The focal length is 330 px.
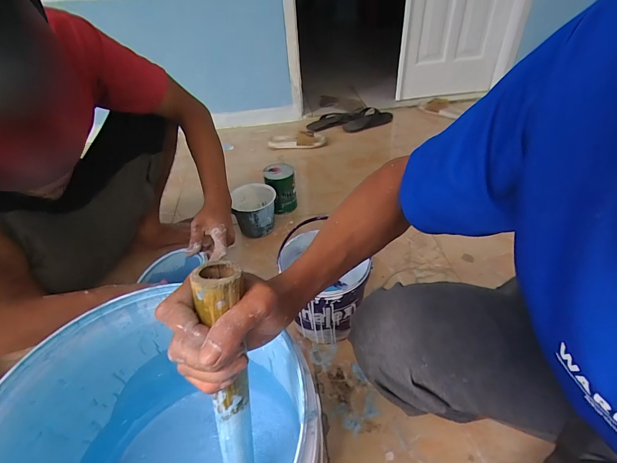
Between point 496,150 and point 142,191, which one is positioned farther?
point 142,191

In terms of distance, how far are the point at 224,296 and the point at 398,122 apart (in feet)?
5.291

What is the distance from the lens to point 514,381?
1.171ft

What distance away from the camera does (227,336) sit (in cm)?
22.7

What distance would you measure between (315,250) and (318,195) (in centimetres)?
85.7

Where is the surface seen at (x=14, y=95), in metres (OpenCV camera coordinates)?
(-0.443, -0.205, 0.502)

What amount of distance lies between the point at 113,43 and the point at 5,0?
0.883 ft

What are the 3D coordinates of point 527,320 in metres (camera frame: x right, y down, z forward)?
(0.244, 0.099, 0.371)

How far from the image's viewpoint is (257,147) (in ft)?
4.820

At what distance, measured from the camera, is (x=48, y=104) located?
1.855ft

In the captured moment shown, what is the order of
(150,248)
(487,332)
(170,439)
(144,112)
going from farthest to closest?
(150,248), (144,112), (170,439), (487,332)

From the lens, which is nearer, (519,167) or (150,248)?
(519,167)

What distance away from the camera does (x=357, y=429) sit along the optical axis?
0.606 m

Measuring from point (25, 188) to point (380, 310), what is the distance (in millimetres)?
687

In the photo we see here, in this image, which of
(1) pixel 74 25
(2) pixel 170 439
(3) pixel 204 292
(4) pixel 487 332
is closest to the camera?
(3) pixel 204 292

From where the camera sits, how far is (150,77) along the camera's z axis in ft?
2.265

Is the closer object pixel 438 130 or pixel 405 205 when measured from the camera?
pixel 405 205

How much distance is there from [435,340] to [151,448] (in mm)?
437

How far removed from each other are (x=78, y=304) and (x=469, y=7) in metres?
1.879

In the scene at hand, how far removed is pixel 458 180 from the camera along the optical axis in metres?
0.298

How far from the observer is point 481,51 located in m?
1.662

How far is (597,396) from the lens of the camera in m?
0.233

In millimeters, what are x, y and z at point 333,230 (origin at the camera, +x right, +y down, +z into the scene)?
(28, -1, 364)
